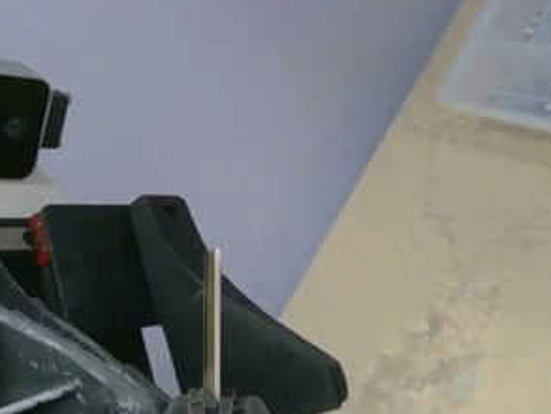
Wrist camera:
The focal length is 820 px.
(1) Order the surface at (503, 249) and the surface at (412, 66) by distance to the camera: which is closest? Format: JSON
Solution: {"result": "surface at (503, 249)"}
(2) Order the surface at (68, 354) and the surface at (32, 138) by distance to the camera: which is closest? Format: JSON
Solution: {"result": "surface at (68, 354)"}
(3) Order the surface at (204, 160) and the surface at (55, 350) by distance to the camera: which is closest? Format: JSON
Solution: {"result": "surface at (55, 350)"}
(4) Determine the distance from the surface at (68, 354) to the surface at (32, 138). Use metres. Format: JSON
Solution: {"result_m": 0.121}
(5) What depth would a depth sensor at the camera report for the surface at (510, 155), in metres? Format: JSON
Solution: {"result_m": 0.570}
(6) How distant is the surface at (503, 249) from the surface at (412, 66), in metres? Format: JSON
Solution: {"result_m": 0.254}
